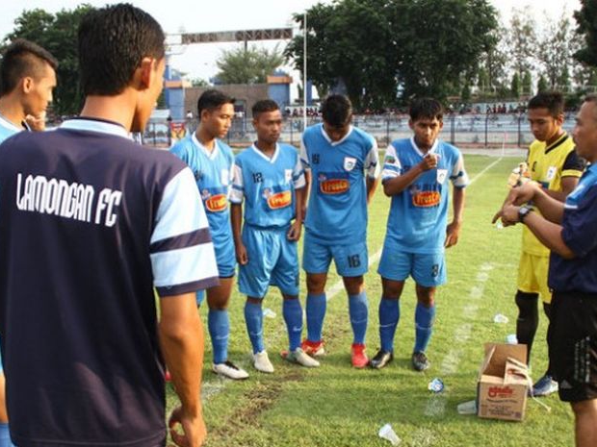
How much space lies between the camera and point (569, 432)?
3.94 meters

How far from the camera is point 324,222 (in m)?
5.15

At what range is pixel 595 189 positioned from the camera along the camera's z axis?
9.82 feet

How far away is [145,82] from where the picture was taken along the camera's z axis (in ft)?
5.94

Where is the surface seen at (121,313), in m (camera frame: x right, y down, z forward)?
(-0.52, 0.27, 1.75)

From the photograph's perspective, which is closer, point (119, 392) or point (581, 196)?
point (119, 392)

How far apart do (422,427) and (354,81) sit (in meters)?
51.8

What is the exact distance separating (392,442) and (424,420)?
417mm

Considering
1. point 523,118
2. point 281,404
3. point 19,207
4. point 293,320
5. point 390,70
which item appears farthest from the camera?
point 390,70

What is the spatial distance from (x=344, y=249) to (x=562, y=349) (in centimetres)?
216

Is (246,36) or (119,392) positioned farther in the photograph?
(246,36)

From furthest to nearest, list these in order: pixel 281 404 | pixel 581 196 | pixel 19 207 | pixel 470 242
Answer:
pixel 470 242 > pixel 281 404 > pixel 581 196 > pixel 19 207

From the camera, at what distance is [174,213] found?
1.68 m

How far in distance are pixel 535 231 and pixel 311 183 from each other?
2.39 m

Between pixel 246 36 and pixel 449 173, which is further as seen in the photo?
pixel 246 36

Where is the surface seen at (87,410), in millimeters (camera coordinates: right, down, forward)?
(-627, 557, 1762)

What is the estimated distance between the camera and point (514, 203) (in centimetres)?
342

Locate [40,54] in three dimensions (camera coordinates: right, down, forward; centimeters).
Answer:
(-160, -105, 368)

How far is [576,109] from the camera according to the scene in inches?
1525

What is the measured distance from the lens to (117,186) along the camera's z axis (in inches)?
64.9

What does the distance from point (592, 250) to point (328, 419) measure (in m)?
2.02

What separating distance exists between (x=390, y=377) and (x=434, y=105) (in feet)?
7.28

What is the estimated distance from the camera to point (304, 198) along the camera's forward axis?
5.35 m
